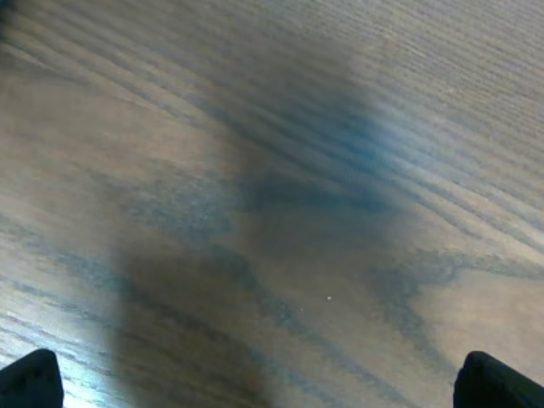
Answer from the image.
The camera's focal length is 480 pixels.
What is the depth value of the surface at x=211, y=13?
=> 21.3 centimeters.
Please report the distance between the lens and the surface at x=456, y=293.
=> 20.8 centimeters.
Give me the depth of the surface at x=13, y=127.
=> 18.6 centimeters.
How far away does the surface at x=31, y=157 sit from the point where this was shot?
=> 18.5 centimeters.
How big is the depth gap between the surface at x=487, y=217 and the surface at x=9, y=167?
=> 3.6 centimeters.
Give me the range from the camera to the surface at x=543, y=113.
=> 23.6 centimeters.
